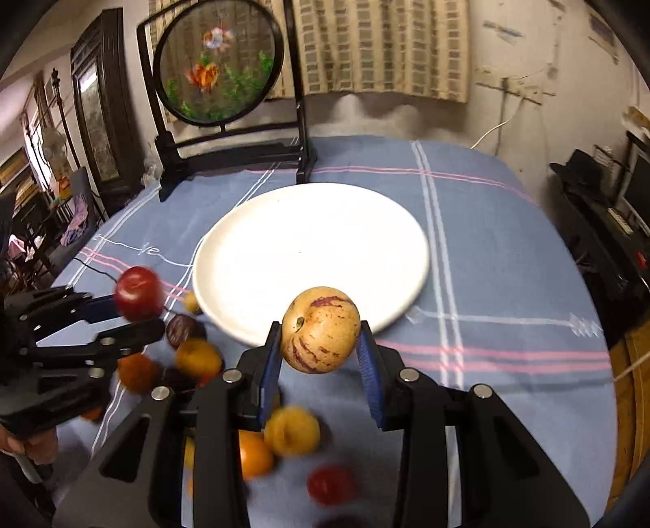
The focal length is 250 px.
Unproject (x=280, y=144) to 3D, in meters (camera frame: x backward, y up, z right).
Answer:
(-0.446, 0.236, -0.082)

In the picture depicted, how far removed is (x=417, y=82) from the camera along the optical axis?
63.6 centimetres

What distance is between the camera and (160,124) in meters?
0.418

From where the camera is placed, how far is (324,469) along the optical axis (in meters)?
0.122

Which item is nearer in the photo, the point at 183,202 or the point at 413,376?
the point at 413,376

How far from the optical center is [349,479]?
116 millimetres

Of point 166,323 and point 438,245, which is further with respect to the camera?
point 438,245

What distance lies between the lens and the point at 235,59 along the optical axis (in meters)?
0.322

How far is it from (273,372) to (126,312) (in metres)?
0.116

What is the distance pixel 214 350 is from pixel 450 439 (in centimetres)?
19.5

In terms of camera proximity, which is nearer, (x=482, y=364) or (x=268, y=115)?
(x=482, y=364)

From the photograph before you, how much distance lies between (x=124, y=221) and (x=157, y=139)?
7.93 inches

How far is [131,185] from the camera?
1.166 m

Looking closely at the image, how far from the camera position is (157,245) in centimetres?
33.1

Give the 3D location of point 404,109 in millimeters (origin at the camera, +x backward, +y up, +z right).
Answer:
(-845, 645, 343)

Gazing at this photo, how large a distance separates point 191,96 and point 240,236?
13.99 inches

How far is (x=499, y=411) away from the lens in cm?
4.9

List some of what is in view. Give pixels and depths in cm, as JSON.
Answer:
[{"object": "blue striped cloth", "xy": [508, 252], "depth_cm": 24.5}, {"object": "plum", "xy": [138, 293], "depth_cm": 12.7}, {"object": "plate", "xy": [309, 248], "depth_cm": 29.5}]
